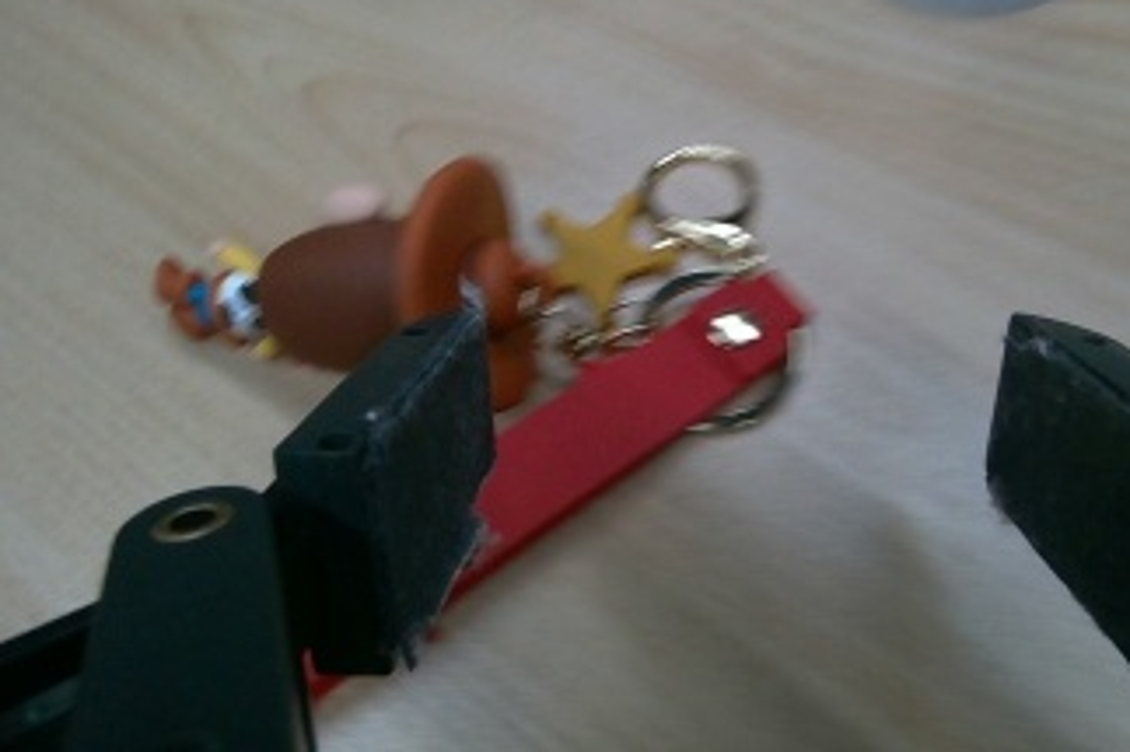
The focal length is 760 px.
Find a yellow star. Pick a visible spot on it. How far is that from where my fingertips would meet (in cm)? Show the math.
Where the fingertips would meet: at (737, 376), depth ≈ 11.2 cm
Yellow star: at (599, 260), depth ≈ 14.7 cm
Forward = object depth − fingertip depth = 14.7 − 11.2 = 3.5 cm
Right of the fingertips ≈ -2.4 cm
Down from the fingertips ≈ -2.0 cm
Total distance = √(forward² + right² + down²) = √(3.5² + (-2.4)² + (-2.0)²) = 4.7 cm
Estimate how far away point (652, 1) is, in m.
0.183
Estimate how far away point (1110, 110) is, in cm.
15.9
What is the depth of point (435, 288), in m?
0.099
